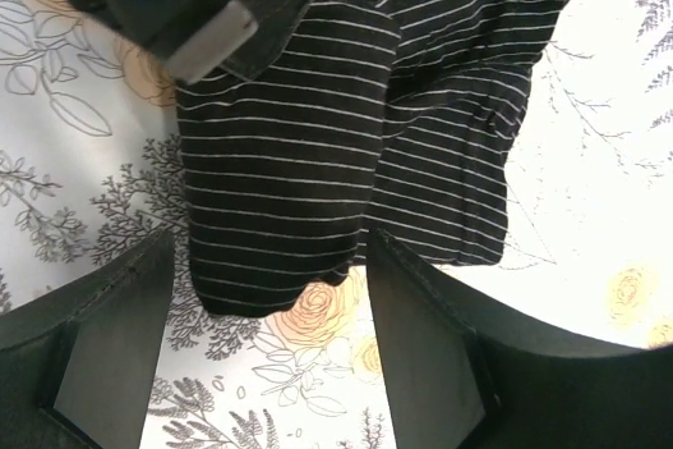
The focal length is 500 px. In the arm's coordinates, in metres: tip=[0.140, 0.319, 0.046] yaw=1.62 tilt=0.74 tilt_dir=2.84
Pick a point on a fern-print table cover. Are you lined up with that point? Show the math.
Fern-print table cover: pixel (22, 143)
Where the gripper would land if lowered vertically: (269, 243)
Error right in the picture ≈ -0.069 m
Error up in the picture ≈ 0.028 m
Picture right, in the arm's axes = (cos(yaw), sin(yaw)) = (cos(1.62), sin(1.62)) = (-0.049, 0.999)
Picture up, in the arm's axes = (-sin(yaw), cos(yaw)) = (-0.999, -0.049)
Move = error right × picture right + error up × picture up = -0.069 × (-0.049, 0.999) + 0.028 × (-0.999, -0.049) = (-0.025, -0.070) m
Target = tip + move = (0.140, 0.319) + (-0.025, -0.070) = (0.115, 0.249) m
Length of the move = √((-0.025)² + (-0.070)²) = 0.074 m
Lined up (within 0.02 m)? 0.074 ≥ 0.02, so no
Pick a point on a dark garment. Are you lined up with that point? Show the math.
Dark garment: pixel (382, 122)
Where the gripper would land if lowered vertically: (269, 243)
Error right in the picture ≈ 0.035 m
Error up in the picture ≈ 0.035 m
Picture right, in the arm's axes = (cos(yaw), sin(yaw)) = (cos(1.62), sin(1.62)) = (-0.049, 0.999)
Picture up, in the arm's axes = (-sin(yaw), cos(yaw)) = (-0.999, -0.049)
Move = error right × picture right + error up × picture up = 0.035 × (-0.049, 0.999) + 0.035 × (-0.999, -0.049) = (-0.037, 0.033) m
Target = tip + move = (0.140, 0.319) + (-0.037, 0.033) = (0.103, 0.352) m
Length of the move = √((-0.037)² + 0.033²) = 0.050 m
Lined up (within 0.02 m)? 0.050 ≥ 0.02, so no
